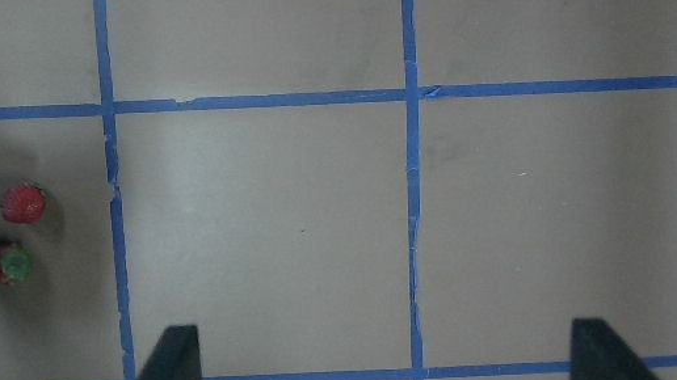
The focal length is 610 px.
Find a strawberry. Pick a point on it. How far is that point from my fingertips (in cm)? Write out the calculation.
Where the fingertips would meet: at (381, 336), depth ≈ 16.0 cm
Strawberry: at (22, 203), depth ≈ 46.4 cm
Forward = object depth - fingertip depth = 46.4 - 16.0 = 30.4 cm
Right of the fingertips ≈ -25.0 cm
Down from the fingertips ≈ 0.8 cm
Distance = sqrt(forward^2 + right^2 + down^2) = sqrt(30.4^2 + (-25.0)^2 + 0.8^2) = 39.4 cm
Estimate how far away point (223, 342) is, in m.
0.51
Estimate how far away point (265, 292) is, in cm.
50.2
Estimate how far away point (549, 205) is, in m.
0.50
